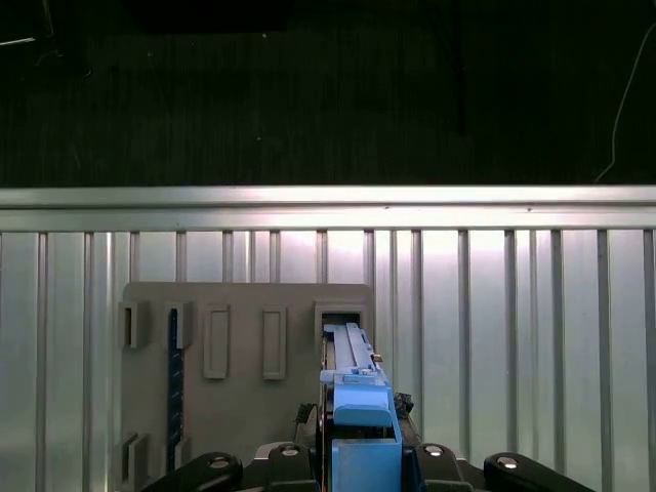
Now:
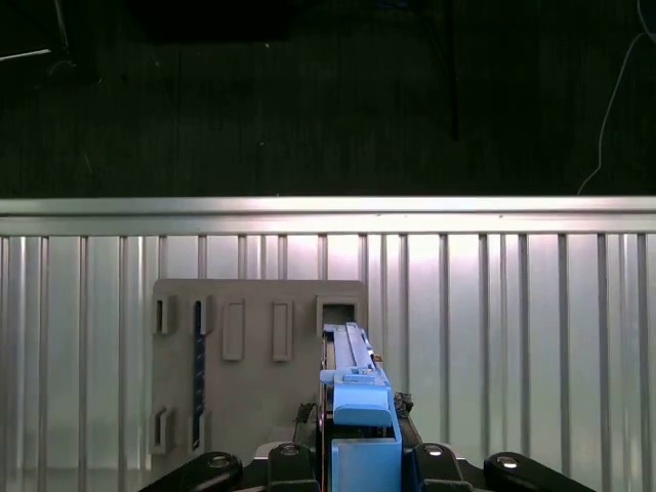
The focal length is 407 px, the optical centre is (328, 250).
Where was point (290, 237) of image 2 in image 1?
[284, 233]
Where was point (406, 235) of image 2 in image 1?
[419, 231]
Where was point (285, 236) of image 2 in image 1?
[278, 232]
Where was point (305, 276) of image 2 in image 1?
[302, 279]
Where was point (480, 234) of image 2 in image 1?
[506, 229]
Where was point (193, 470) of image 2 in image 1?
on the gripper
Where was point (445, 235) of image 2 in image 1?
[465, 231]
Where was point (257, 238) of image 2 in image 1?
[245, 234]
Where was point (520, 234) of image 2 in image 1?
[552, 229]
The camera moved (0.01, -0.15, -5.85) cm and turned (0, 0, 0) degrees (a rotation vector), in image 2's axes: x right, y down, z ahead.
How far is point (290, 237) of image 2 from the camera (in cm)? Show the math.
In image 1: (284, 233)
Lens distortion: small
With the camera's turn undone = (284, 233) rotated by (0, 0, 0) degrees = (284, 233)
Disparity in x = 284 - 290 = -6 px, too small to triangulate
Estimated depth ~ 40.0 cm
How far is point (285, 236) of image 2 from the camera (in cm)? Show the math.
In image 1: (278, 232)
Lens distortion: small
With the camera's turn undone = (278, 232) rotated by (0, 0, 0) degrees = (278, 232)
Disparity in x = 278 - 285 = -7 px, too small to triangulate
Estimated depth ~ 40.0 cm
